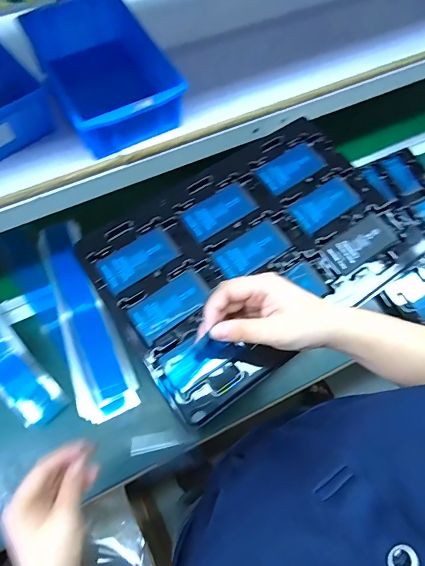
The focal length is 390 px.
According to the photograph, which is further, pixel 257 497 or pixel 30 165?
pixel 30 165

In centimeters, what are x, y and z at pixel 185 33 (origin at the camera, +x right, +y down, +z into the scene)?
(-4.7, -42.6, 67.0)

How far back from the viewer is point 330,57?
2.261 ft

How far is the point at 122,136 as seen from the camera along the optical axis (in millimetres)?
464

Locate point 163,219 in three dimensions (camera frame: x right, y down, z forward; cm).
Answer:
(-5.5, -7.1, 43.5)

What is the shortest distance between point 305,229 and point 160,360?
220 mm

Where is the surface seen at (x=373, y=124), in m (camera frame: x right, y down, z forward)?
(0.421, -0.414, 1.026)

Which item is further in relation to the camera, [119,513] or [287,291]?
[119,513]

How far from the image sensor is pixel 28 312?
2.041ft

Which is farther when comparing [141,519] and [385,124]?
[385,124]

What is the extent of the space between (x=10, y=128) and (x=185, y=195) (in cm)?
21.7

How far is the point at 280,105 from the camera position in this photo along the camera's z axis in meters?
0.541

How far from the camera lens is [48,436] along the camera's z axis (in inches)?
22.00

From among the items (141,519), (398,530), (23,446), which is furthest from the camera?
(141,519)

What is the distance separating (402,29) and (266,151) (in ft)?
1.411

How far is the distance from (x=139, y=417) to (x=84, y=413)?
0.265 ft

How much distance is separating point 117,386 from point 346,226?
403 millimetres

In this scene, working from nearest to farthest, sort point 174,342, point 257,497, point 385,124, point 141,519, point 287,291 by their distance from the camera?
point 257,497 → point 287,291 → point 174,342 → point 141,519 → point 385,124

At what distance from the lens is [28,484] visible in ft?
1.126

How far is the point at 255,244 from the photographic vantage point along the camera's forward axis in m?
0.437

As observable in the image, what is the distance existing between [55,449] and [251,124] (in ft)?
1.767

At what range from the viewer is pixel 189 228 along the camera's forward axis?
439mm

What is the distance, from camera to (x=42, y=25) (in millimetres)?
477
